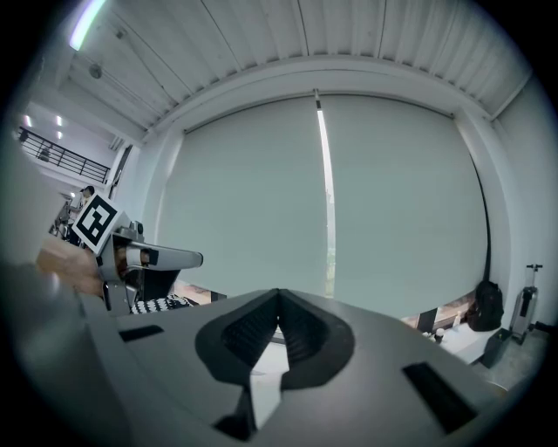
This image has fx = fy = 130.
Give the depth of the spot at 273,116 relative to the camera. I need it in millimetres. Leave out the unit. 1100
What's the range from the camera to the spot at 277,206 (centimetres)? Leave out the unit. 88
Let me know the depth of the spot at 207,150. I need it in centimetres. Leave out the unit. 119
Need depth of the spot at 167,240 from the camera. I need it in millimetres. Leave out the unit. 1064
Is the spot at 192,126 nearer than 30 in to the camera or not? No.
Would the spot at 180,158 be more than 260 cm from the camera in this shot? No.
